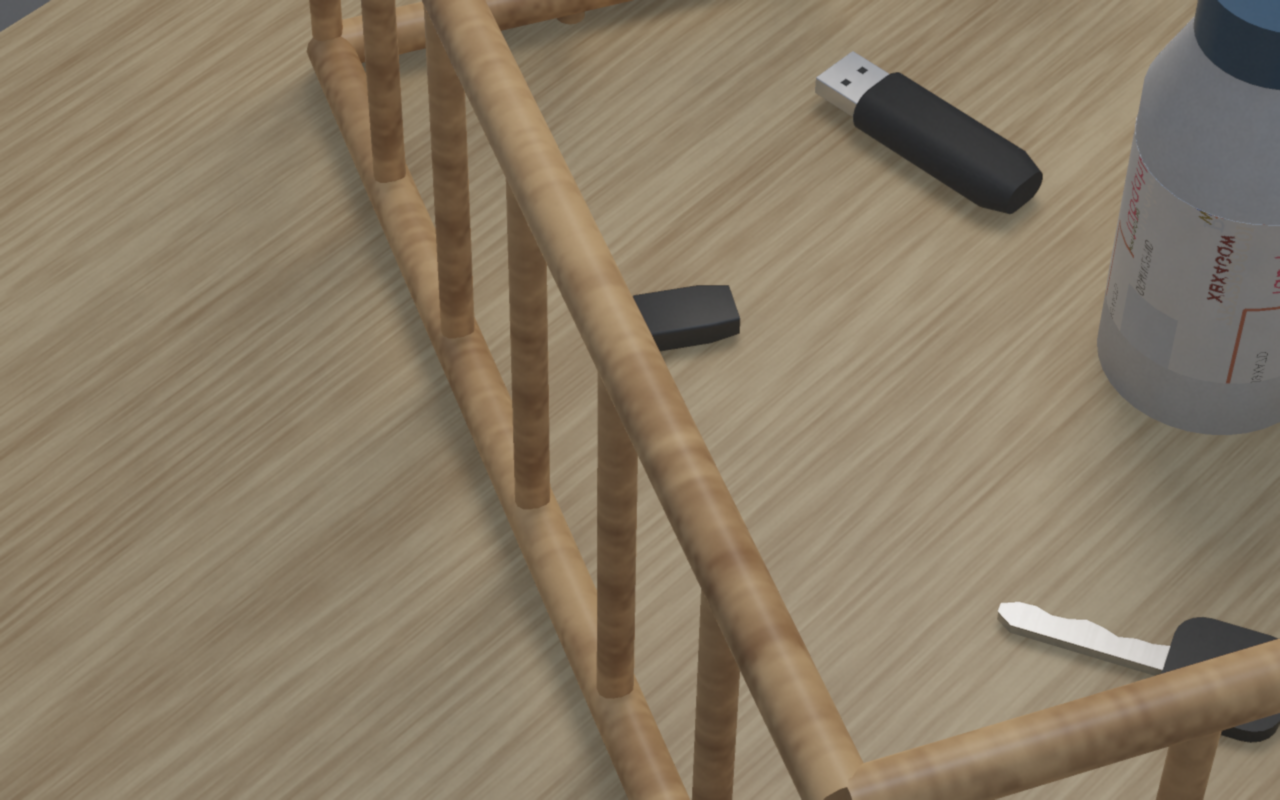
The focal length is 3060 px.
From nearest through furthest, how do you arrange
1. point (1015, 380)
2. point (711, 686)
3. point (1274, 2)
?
point (711, 686) → point (1274, 2) → point (1015, 380)

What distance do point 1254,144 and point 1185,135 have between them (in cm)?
1.3

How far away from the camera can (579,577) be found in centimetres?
55.2

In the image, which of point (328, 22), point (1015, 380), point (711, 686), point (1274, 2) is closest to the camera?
point (711, 686)

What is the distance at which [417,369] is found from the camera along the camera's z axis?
600 millimetres

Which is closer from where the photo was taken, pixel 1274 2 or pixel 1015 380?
pixel 1274 2

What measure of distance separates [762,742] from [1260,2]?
0.155 m

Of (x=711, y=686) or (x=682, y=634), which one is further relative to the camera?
(x=682, y=634)

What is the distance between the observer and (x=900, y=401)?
59.6cm

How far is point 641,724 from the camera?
530 millimetres

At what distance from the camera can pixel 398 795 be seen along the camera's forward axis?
0.534m

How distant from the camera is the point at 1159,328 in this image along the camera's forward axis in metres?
0.577

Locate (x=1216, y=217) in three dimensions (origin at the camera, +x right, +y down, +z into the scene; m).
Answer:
(0.103, -0.033, 0.550)

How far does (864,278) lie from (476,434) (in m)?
0.091

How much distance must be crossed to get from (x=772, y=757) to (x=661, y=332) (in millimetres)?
99

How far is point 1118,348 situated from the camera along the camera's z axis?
1.941 ft

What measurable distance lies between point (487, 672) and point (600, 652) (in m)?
0.033

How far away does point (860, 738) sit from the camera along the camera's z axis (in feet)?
1.781

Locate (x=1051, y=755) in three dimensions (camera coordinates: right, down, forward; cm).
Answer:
(5.6, 4.8, 41.6)

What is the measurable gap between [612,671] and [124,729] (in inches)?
3.48

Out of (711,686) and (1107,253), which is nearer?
(711,686)

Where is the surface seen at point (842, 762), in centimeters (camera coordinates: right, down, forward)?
(2.7, 4.9, 41.3)

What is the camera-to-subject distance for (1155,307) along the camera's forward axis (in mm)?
574
